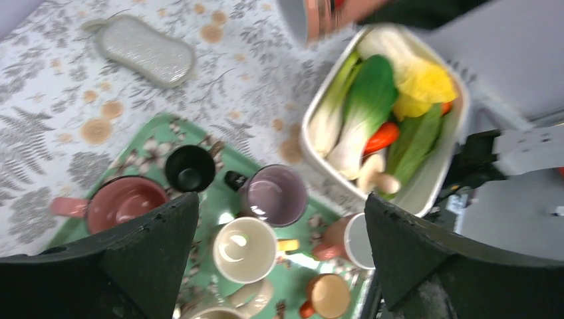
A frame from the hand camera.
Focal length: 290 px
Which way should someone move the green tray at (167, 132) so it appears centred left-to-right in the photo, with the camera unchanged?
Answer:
right
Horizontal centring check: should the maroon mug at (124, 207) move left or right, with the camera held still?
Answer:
right
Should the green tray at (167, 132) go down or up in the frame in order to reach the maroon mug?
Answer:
down
